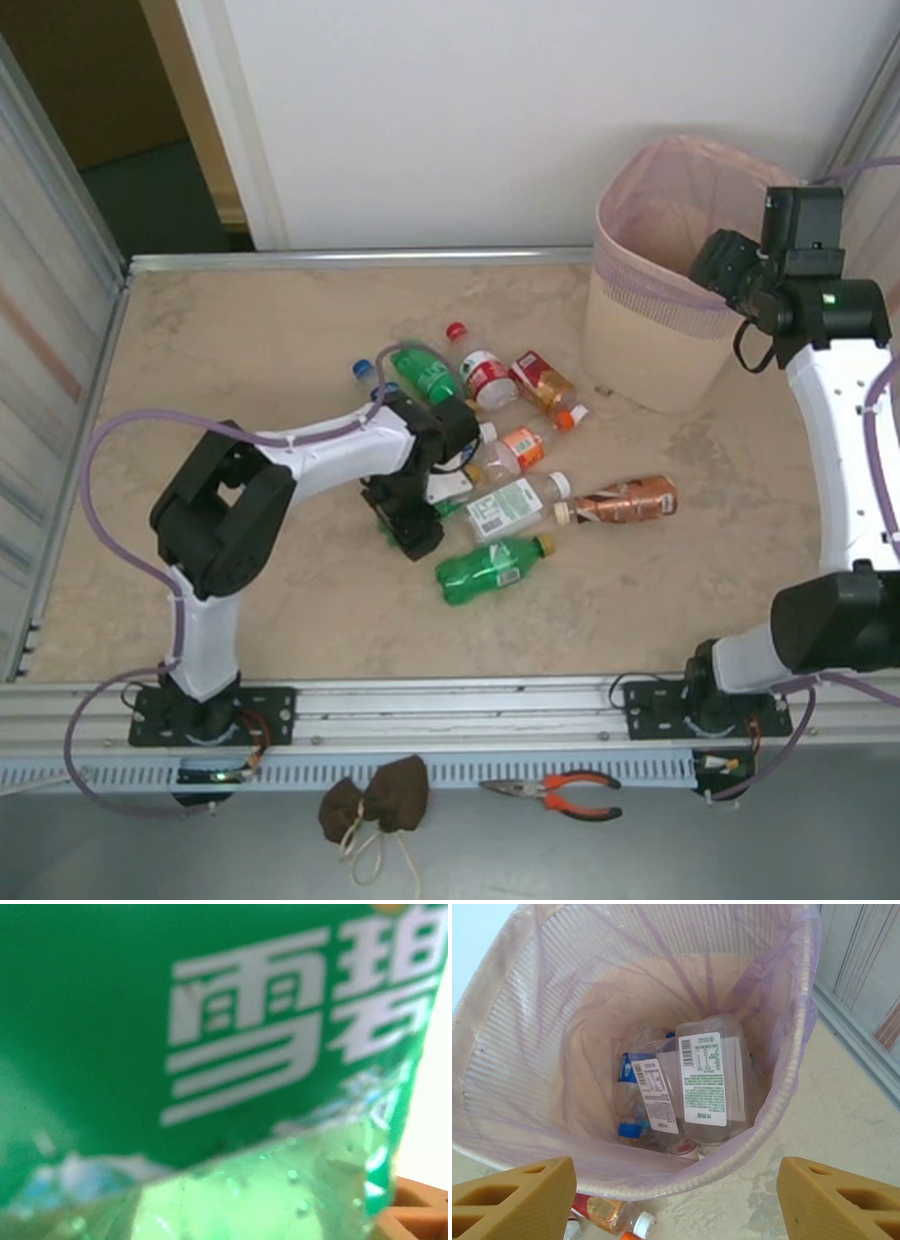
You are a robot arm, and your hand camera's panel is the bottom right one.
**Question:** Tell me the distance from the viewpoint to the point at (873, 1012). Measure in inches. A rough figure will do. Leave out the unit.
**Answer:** 17

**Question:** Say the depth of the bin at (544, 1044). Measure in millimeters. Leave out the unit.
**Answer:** 277

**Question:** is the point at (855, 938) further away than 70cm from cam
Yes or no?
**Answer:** No

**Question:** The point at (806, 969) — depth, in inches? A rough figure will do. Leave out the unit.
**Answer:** 5

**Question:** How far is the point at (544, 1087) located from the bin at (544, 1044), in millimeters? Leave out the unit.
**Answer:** 44

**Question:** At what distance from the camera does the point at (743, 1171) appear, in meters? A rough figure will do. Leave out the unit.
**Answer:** 0.38

